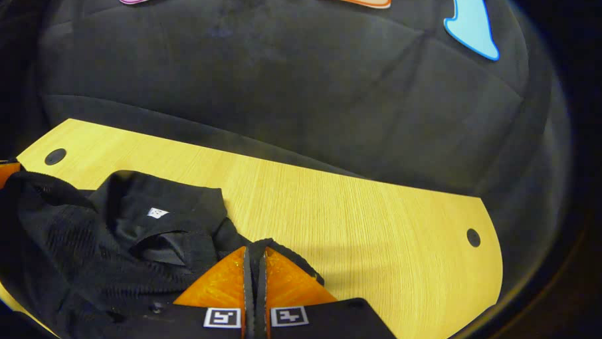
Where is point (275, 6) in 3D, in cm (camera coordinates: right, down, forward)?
(-1.9, -28.7, 25.4)

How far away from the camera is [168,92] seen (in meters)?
0.342

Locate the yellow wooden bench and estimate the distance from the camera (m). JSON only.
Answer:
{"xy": [361, 223], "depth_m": 0.271}

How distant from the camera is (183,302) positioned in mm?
65

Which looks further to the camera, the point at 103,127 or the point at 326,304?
the point at 103,127

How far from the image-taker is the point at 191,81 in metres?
0.330

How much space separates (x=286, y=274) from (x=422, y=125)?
14.98 inches

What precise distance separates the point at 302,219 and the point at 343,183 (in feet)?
0.352

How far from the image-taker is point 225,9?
25.3 cm

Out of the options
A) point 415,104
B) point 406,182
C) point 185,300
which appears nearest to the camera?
point 185,300

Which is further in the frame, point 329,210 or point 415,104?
point 415,104

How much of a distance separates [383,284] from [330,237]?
92 millimetres

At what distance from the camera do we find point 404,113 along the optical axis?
1.144ft

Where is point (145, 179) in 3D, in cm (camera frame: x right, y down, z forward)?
(-19.7, 1.4, 22.9)

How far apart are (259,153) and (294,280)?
0.332 m

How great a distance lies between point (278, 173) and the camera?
310 millimetres

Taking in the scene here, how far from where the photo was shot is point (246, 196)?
0.262 m

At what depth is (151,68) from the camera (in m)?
0.311

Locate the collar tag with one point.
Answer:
(155, 213)
